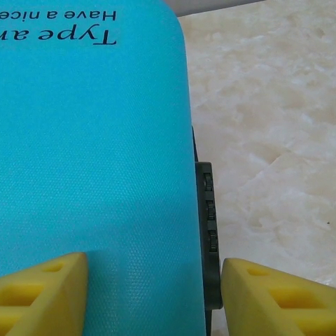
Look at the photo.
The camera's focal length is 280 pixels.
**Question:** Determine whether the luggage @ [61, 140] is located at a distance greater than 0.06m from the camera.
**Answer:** Yep

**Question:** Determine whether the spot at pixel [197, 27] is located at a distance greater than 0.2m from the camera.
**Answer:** Yep

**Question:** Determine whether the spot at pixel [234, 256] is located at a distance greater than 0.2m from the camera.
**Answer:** Yep

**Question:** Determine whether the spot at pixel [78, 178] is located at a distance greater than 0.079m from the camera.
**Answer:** Yep

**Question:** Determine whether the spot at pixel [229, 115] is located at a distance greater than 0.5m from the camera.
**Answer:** Nope

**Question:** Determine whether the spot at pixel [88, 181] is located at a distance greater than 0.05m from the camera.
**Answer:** Yep

